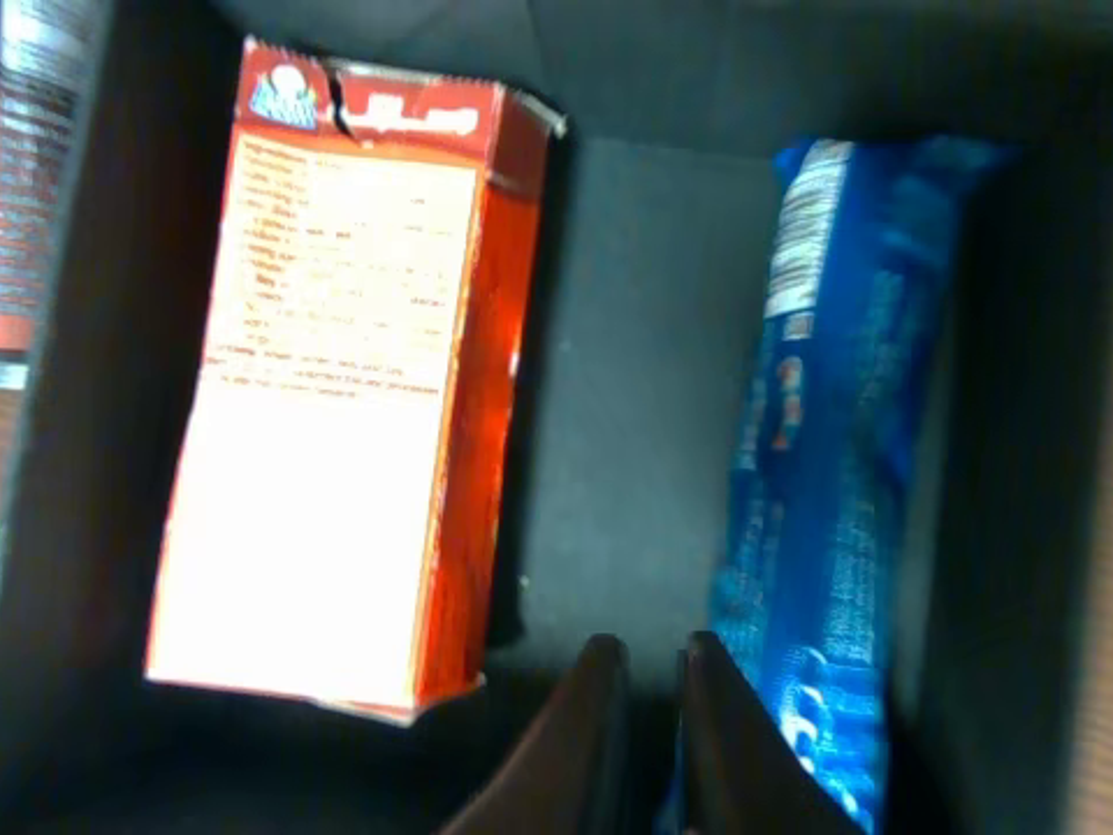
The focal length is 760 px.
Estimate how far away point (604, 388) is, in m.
0.209
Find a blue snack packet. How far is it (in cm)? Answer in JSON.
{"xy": [875, 195], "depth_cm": 17.9}
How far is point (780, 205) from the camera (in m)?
0.211
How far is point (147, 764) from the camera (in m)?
0.177
